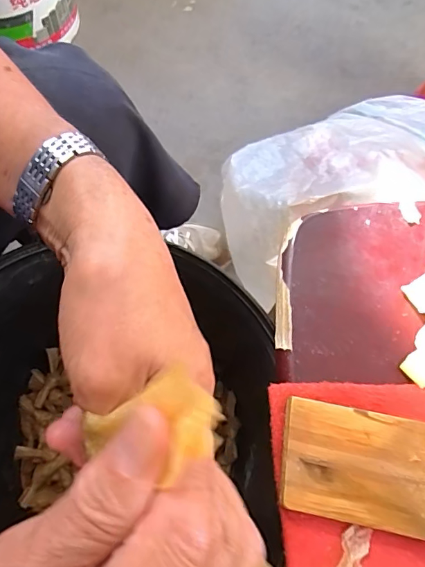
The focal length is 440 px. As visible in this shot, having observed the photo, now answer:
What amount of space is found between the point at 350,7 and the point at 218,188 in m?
0.599

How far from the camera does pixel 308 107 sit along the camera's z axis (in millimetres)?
929

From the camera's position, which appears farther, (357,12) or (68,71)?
(357,12)

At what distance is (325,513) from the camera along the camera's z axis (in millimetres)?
270

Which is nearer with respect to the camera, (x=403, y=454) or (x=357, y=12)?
(x=403, y=454)

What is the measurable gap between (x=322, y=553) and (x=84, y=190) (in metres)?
0.241

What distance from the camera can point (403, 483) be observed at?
0.276 meters

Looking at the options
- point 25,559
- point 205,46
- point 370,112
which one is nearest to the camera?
point 25,559

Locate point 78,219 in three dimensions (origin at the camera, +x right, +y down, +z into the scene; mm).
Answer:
(-61, -30, 191)

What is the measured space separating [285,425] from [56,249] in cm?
18.0

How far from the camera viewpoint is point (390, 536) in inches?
11.10

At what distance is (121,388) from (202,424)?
6.1cm

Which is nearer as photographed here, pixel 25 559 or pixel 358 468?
pixel 25 559

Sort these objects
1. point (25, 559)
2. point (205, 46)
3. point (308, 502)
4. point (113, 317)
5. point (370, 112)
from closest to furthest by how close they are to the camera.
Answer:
point (25, 559) → point (113, 317) → point (308, 502) → point (370, 112) → point (205, 46)

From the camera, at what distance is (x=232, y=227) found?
67.6 centimetres

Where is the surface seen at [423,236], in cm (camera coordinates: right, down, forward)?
(15.5, -3.9, 34.4)

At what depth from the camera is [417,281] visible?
13.06 inches

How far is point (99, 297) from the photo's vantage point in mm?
176

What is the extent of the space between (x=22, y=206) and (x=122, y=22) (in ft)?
2.924

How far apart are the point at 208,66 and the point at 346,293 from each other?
0.816m

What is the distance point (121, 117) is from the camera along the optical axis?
320 millimetres

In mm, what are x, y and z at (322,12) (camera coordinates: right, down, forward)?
(255, -646, 997)

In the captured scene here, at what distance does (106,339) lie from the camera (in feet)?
0.569
